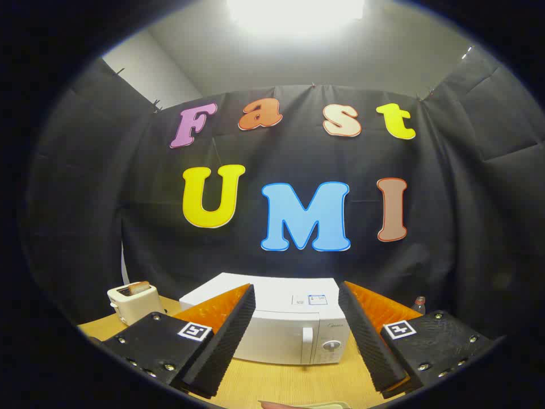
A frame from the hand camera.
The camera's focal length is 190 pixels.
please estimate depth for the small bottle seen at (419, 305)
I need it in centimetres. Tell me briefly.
Roughly 30.8 centimetres.

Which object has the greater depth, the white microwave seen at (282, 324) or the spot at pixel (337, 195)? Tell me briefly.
Probably the spot at pixel (337, 195).

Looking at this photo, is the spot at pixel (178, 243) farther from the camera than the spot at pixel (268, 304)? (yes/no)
Yes

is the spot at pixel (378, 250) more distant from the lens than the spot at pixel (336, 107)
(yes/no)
No

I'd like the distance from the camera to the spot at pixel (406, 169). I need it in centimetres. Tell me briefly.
Maybe 64.8 centimetres.

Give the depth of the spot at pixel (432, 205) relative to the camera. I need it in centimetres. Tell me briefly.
About 58.6 centimetres.

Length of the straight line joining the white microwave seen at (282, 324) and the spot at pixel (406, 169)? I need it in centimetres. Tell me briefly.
About 81.2 centimetres, straight-line.

